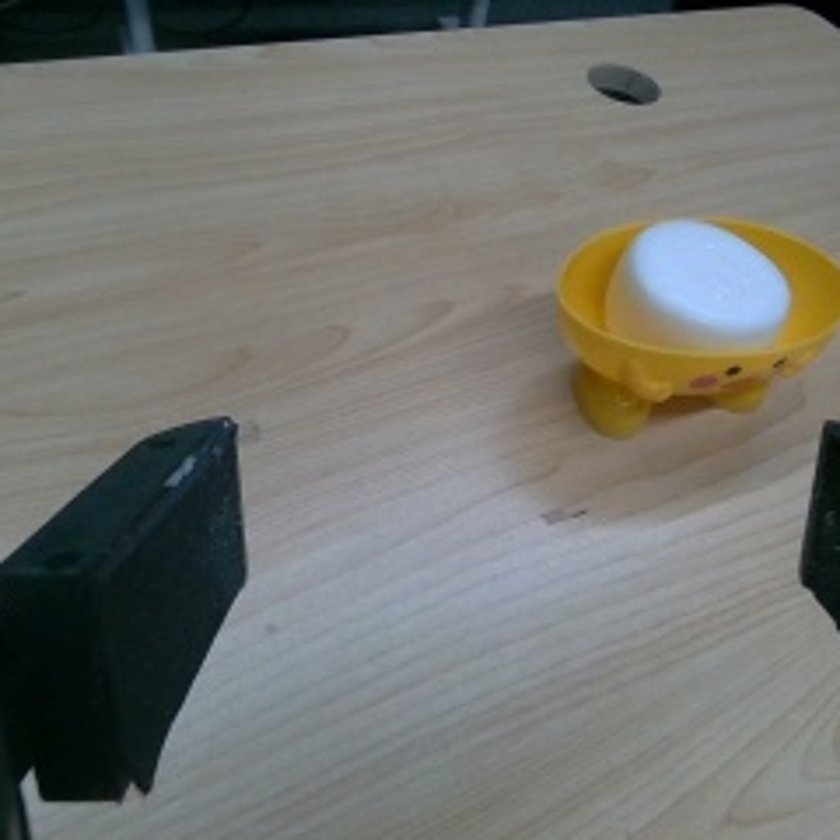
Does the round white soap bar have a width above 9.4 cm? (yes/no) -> No
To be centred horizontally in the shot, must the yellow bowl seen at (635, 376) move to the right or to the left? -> Left
